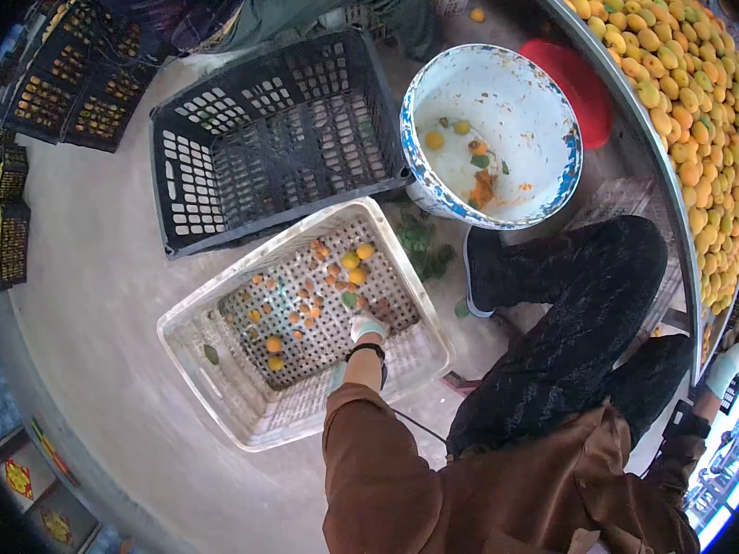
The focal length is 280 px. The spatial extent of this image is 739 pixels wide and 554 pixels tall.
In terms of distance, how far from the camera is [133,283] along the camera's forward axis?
701mm

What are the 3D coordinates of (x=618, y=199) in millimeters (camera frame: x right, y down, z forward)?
(699, -208, 544)

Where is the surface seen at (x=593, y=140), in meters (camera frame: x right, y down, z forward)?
(0.735, -0.439, 0.631)

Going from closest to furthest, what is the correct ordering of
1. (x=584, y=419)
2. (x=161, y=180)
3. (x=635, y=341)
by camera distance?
1. (x=584, y=419)
2. (x=161, y=180)
3. (x=635, y=341)

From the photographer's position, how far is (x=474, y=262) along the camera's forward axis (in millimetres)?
658

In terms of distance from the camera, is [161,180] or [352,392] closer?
[352,392]

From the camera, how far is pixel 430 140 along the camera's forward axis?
2.120ft

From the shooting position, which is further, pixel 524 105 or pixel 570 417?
pixel 524 105

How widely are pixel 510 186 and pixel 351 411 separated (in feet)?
1.904

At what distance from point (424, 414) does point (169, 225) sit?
33.59 inches

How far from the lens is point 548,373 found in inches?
12.50

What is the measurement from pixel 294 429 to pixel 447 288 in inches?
20.01

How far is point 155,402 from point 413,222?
44.82 inches

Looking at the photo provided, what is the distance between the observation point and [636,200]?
0.458 metres

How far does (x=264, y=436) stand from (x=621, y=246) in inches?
29.38

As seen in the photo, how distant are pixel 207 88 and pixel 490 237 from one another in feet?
2.362

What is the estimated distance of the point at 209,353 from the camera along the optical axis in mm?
584

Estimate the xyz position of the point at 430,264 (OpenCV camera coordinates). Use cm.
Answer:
(15.7, -3.1, 71.6)

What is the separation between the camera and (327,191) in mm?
683

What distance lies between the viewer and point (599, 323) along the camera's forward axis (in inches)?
10.85

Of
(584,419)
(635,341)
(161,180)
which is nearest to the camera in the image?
(584,419)

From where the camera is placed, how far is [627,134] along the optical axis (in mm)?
599
